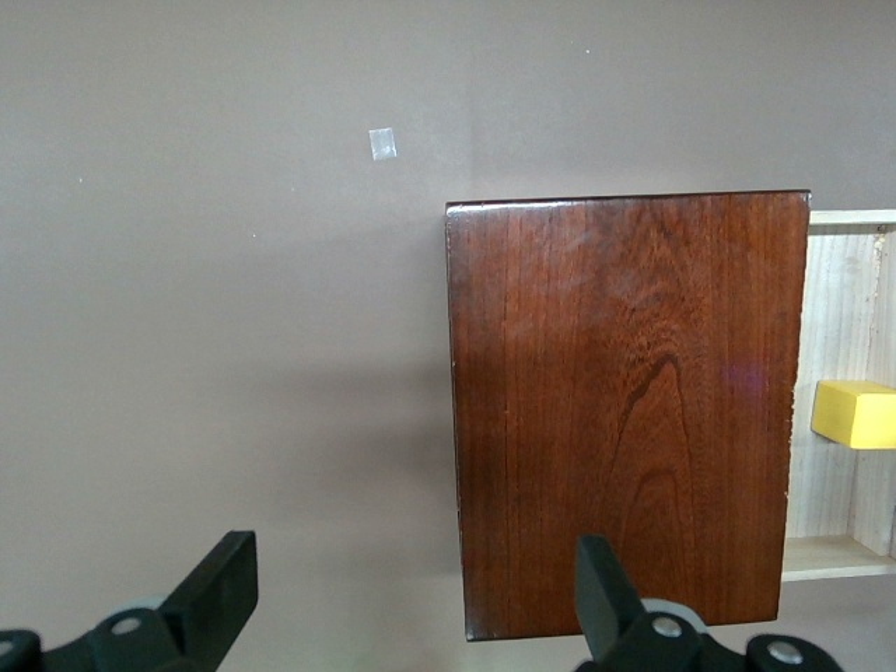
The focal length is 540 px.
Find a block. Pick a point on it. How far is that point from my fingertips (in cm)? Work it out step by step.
Where the fingertips would meet: pixel (418, 547), depth ≈ 16.4 cm
Block: pixel (854, 412), depth ≈ 46.0 cm
Forward = object depth - fingertip depth = 46.0 - 16.4 = 29.6 cm
Right of the fingertips ≈ 35.5 cm
Down from the fingertips ≈ -0.2 cm
Straight-line distance = √(forward² + right² + down²) = √(29.6² + 35.5² + (-0.2)²) = 46.2 cm
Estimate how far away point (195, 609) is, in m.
0.116
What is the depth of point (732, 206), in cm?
37.5
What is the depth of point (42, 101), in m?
0.537
